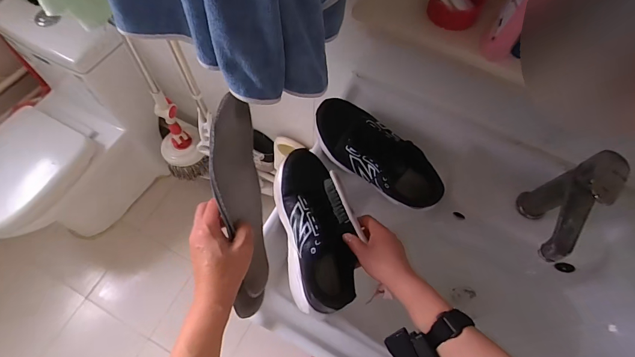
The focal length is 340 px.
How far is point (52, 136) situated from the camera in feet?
4.246

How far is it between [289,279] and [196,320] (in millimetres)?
230

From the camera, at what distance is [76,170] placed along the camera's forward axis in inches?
46.41

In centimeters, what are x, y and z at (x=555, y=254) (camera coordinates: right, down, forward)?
(33.6, 10.8, 48.7)

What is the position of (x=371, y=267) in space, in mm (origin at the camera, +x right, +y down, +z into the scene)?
(76, 125, 484)

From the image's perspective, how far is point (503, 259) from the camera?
29.16 inches

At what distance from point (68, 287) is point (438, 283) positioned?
4.853ft

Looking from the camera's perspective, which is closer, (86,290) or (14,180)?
(14,180)

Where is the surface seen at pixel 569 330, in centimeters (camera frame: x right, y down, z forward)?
(51.5, 31.0, 70.3)

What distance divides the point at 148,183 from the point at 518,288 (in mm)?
1417

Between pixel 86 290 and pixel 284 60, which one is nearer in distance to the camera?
pixel 284 60

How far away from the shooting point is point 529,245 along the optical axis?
0.651 metres

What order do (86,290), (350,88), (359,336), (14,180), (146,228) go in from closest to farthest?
1. (359,336)
2. (350,88)
3. (14,180)
4. (86,290)
5. (146,228)

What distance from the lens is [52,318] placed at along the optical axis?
55.18 inches

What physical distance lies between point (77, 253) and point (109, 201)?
0.984 feet

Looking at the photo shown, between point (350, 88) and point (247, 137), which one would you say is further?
point (350, 88)

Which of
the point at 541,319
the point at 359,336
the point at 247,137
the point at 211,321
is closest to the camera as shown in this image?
the point at 211,321

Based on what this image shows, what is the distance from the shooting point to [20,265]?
4.776 feet

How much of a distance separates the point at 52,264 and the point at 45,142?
566 mm

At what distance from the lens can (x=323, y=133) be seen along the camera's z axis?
63.1 cm

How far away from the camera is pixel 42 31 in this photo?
1.013 m

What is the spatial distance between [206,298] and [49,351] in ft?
4.954

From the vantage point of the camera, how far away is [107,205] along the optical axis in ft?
4.788
